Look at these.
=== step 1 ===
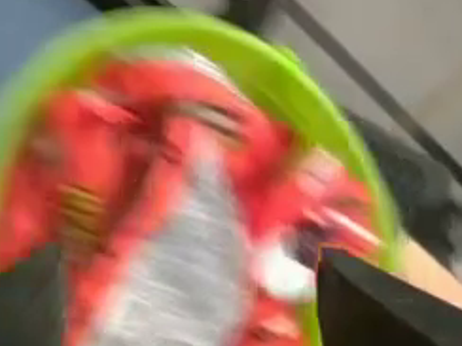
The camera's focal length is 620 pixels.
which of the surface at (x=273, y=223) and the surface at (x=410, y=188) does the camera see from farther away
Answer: The surface at (x=410, y=188).
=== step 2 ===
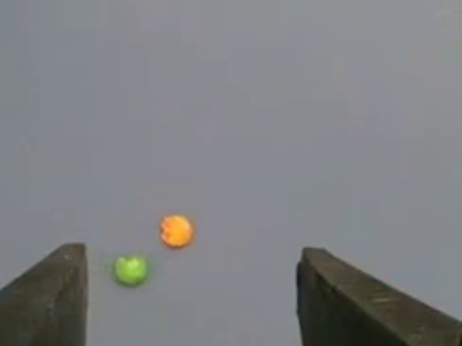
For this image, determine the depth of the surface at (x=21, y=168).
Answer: 0.308 m.
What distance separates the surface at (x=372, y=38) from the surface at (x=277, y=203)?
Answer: 0.149 m.
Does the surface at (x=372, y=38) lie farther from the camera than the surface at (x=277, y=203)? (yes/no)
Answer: Yes.
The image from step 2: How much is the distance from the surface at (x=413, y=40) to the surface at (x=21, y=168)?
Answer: 0.266 m.
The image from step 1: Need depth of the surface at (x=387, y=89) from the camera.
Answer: 1.971 m.
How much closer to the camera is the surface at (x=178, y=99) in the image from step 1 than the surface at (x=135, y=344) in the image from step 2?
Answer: 0.104 m.
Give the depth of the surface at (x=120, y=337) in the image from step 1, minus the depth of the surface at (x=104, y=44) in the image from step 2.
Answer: -0.226 m.
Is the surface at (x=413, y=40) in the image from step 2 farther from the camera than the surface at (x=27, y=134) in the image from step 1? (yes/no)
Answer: Yes.
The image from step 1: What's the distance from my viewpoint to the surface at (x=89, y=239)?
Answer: 0.146 m.
